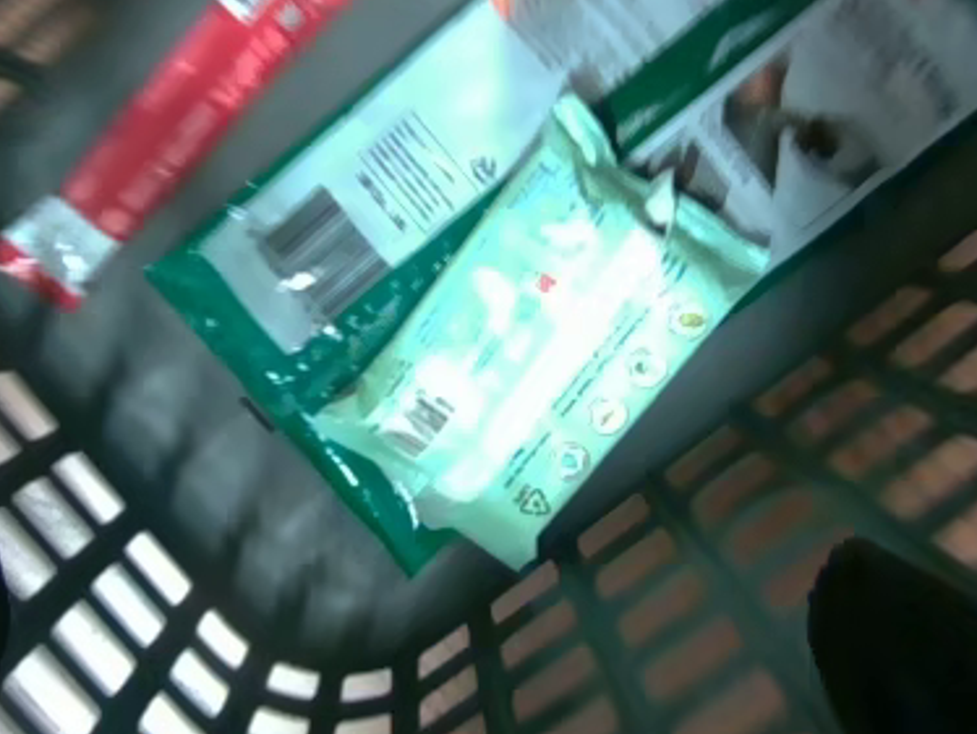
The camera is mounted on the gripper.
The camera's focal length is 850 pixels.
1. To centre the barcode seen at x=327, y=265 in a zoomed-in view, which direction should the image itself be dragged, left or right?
Right.
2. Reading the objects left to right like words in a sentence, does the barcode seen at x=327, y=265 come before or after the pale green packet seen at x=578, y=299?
Before.
